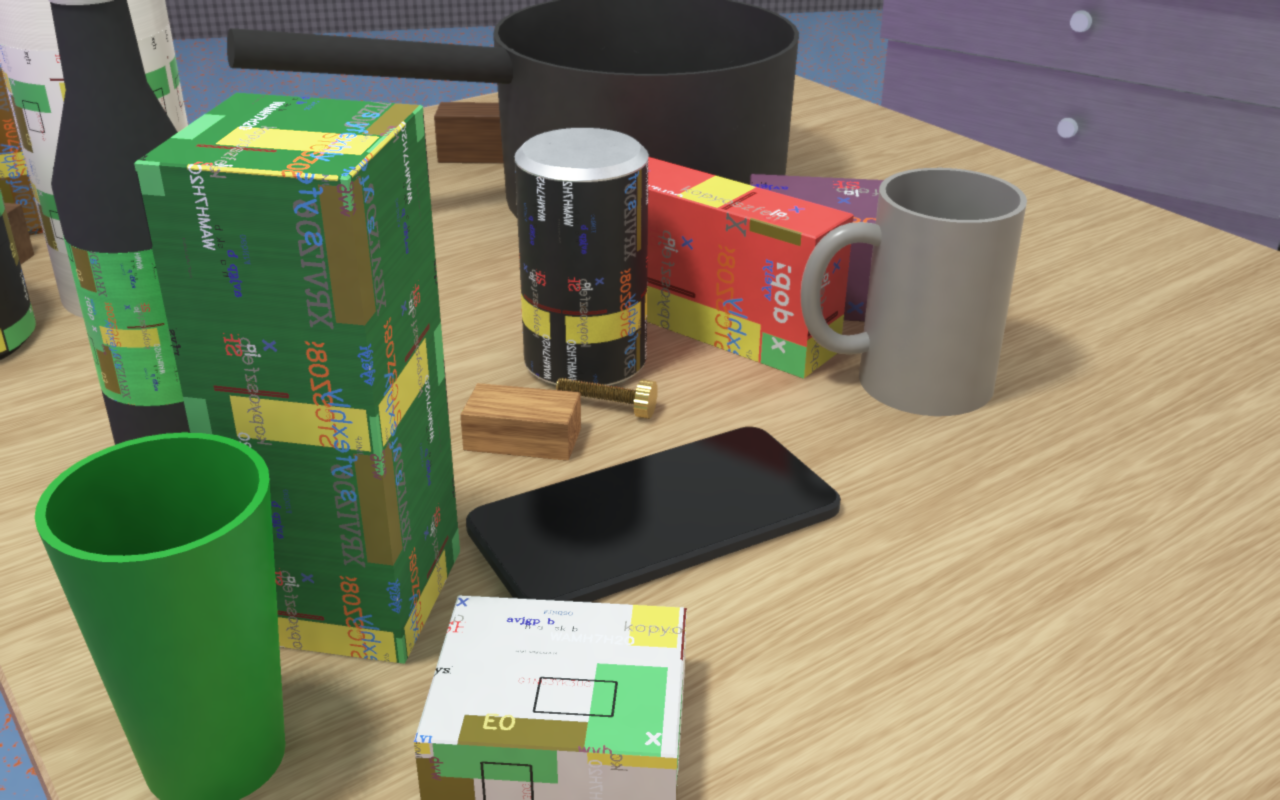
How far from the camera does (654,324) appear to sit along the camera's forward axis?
0.73 metres

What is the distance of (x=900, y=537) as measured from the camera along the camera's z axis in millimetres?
563

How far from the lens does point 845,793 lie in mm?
439

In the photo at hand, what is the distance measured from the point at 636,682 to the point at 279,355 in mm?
165

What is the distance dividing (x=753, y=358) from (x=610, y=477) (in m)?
0.14

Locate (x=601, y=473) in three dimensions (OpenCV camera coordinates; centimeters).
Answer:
(-1.8, 3.4, 58.9)

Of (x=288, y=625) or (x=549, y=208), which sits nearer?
(x=288, y=625)

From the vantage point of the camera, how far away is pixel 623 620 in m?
0.47

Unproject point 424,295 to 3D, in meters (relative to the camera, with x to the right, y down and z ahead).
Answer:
(-0.079, -0.038, 0.471)

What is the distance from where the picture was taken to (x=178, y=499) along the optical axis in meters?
0.43

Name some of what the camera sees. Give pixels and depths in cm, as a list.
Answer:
- bolt [621,395]: 64.3 cm

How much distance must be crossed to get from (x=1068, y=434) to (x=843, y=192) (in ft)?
0.67

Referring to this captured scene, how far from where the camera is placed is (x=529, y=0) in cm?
366.1

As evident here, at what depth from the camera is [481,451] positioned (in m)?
0.62

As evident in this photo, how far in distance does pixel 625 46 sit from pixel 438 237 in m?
0.22

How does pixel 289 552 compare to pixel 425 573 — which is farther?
pixel 425 573

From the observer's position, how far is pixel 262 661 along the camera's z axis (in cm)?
41.5

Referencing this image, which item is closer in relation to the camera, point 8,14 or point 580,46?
point 8,14
